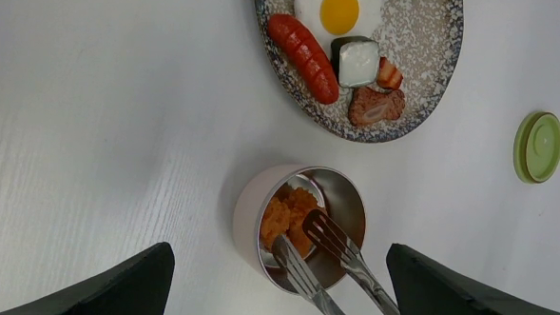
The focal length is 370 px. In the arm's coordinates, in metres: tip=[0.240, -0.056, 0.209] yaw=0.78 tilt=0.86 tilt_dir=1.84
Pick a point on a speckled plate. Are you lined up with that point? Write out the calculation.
Speckled plate: at (420, 34)
Going straight down, the gripper lands at: (171, 197)
Gap right in the picture ≈ 0.283 m
Gap up in the picture ≈ 0.175 m
Picture right, in the arm's axes = (cos(yaw), sin(yaw)) = (cos(0.78), sin(0.78)) = (0.711, 0.703)
Picture up, in the arm's axes = (-sin(yaw), cos(yaw)) = (-0.703, 0.711)
Move = gap right × picture right + gap up × picture up = 0.283 × (0.711, 0.703) + 0.175 × (-0.703, 0.711) = (0.078, 0.323) m
Goal = tip + move = (0.240, -0.056) + (0.078, 0.323) = (0.318, 0.267) m
Distance to move = √(0.078² + 0.323²) = 0.332 m
Lined up (within 0.02 m)? 0.332 ≥ 0.02, so no
